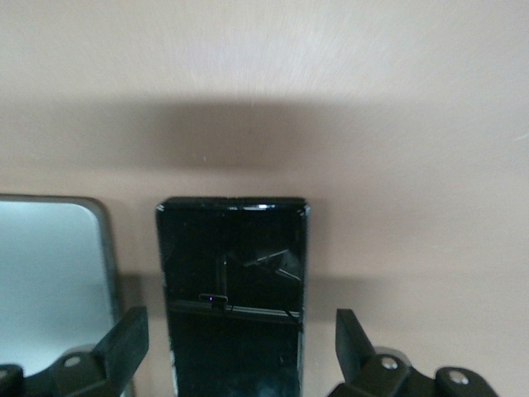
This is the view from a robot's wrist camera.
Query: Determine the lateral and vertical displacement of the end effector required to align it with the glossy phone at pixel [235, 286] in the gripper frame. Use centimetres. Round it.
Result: Left 0 centimeters / up 2 centimeters
